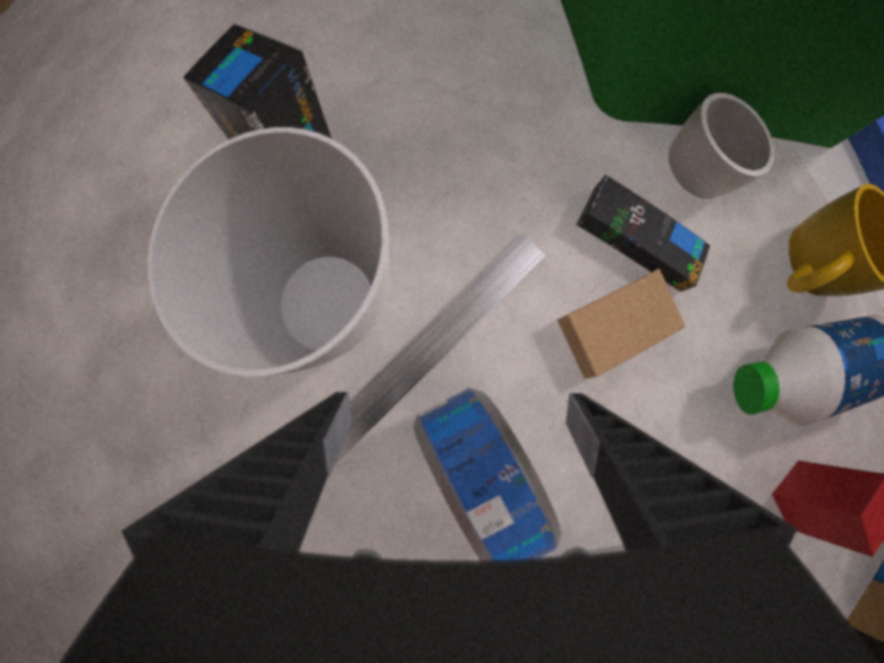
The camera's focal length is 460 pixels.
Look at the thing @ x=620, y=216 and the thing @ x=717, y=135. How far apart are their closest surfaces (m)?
0.036
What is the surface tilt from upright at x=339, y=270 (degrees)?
90
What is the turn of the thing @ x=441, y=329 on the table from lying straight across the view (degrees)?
45
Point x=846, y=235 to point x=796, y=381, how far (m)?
0.102
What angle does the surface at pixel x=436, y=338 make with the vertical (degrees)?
90
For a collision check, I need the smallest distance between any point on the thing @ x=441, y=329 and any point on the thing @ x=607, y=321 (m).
0.030
